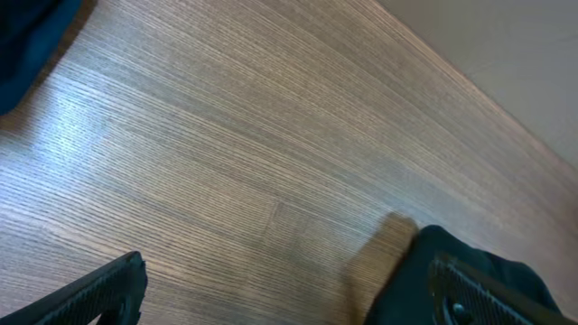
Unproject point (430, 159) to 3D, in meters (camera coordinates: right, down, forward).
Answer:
(0.184, -0.005, 0.382)

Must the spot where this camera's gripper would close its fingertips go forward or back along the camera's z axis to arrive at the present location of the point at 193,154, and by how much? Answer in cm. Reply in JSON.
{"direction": "forward", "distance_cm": 16.8}

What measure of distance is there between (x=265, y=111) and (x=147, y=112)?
0.352 ft

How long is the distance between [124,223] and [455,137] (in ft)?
1.351

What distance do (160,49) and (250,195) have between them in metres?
0.155

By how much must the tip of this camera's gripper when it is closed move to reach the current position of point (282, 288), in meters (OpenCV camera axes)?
(-0.006, 0.088, 0.190)

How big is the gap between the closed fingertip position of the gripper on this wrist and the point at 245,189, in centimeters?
18.9

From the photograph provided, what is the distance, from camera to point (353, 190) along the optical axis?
0.329 m

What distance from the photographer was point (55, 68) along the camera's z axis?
22.7 centimetres

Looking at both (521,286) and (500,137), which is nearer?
(521,286)

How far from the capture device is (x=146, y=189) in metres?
0.245

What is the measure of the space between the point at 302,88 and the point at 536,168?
440mm

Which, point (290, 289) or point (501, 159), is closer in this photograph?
point (290, 289)

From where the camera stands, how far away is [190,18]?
0.274 m

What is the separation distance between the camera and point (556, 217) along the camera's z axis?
492 millimetres

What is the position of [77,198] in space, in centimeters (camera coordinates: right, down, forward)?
(-16.4, 2.7, 22.5)

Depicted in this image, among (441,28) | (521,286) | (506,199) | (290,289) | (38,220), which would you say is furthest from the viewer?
(506,199)

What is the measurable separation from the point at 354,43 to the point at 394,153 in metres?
0.140

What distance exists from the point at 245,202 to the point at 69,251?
0.461 ft

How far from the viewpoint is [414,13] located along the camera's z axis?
367 mm

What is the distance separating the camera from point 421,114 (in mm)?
383

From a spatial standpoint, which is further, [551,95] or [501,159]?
[501,159]

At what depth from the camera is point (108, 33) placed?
24.5 cm

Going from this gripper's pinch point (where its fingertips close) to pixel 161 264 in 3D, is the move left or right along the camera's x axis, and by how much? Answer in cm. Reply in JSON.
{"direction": "left", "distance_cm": 10.6}

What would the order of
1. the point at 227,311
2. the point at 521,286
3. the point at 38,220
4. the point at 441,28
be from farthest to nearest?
1. the point at 441,28
2. the point at 521,286
3. the point at 227,311
4. the point at 38,220

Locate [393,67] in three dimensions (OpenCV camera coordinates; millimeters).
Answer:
(132, -122, 371)

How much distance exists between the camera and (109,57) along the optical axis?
24.3cm
